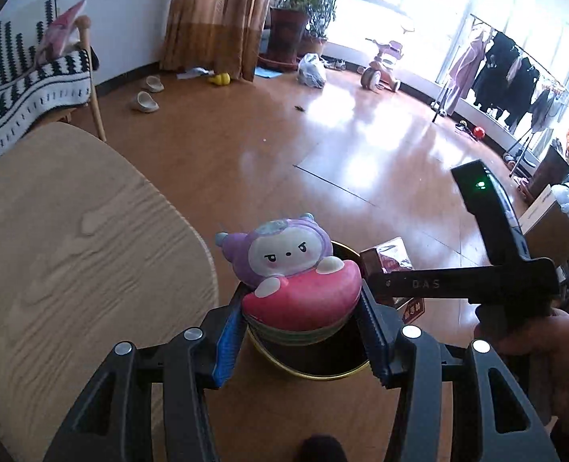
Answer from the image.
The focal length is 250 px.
Depth estimate for the spot at pixel (219, 71), please. No need to be exact.
1.5 m

Depth estimate for the spot at pixel (402, 98), please. No need to be exact.
2.1 m

Depth estimate for the spot at pixel (275, 15), please. No need to be exact.
1.5 m

Depth estimate for the spot at pixel (464, 131), please. No need to be exact.
2.1 m

